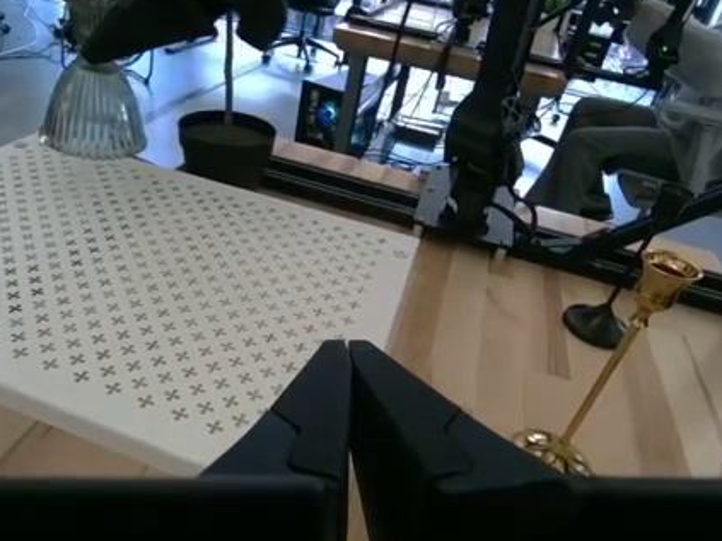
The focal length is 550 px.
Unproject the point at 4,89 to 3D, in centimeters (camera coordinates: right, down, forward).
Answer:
(-225.4, -114.9, 325.3)

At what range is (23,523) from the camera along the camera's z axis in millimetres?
33

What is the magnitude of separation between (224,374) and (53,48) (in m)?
4.621

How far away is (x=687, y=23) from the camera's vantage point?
77.84 inches

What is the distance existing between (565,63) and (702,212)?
5.435ft

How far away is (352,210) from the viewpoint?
776 mm

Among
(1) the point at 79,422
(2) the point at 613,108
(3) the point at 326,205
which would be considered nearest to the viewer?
(1) the point at 79,422

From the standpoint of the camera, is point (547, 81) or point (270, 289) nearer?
point (270, 289)

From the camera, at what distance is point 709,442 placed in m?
0.523

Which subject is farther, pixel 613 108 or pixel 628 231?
pixel 613 108

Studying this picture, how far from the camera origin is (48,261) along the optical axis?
293 millimetres

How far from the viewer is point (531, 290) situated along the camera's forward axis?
2.258 feet

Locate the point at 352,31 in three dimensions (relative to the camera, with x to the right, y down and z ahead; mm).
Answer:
(-35, -865, 2010)

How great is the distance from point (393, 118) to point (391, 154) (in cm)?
30.1

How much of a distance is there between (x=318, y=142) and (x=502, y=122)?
2.199 meters

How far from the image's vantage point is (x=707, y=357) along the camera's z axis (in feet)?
2.113

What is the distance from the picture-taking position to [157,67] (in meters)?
4.092

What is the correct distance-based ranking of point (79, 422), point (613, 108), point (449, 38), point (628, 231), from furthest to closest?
point (613, 108) → point (449, 38) → point (628, 231) → point (79, 422)

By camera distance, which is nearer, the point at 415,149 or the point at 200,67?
the point at 415,149

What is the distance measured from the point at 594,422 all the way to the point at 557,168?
223.0 centimetres

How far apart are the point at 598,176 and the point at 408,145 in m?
1.081

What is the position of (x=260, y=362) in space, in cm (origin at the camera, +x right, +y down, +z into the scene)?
(-4.9, 4.4, 26.3)

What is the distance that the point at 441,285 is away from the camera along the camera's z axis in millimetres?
655
